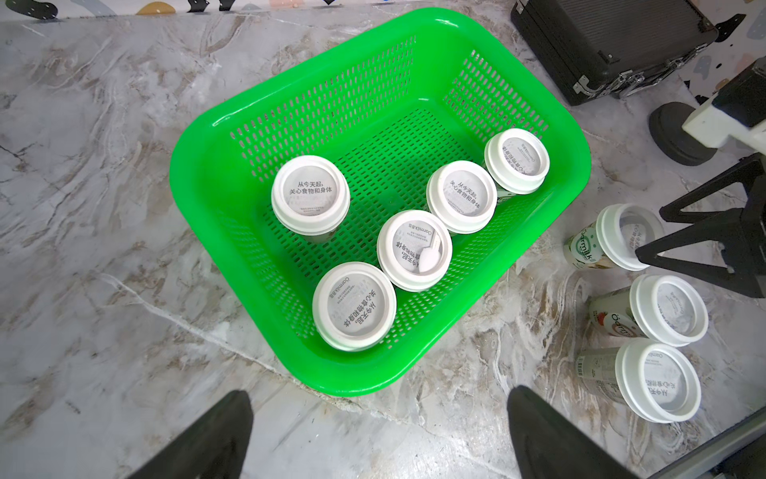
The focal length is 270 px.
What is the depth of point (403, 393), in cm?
28.4
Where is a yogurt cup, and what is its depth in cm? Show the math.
Position in the image: (309, 190)
Endpoints: (276, 175), (345, 216)
Apparent size = √((345 − 276)² + (216 − 175)²) = 80 px
Physical size ≈ 7.0 cm
Distance = focal length × physical size ÷ apparent size = 270 × 7.0 ÷ 80 = 23.6 cm
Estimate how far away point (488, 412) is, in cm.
29.1
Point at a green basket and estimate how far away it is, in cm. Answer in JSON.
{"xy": [400, 102], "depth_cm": 37.9}
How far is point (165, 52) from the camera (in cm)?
36.1
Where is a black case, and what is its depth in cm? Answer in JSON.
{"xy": [607, 47], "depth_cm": 40.2}
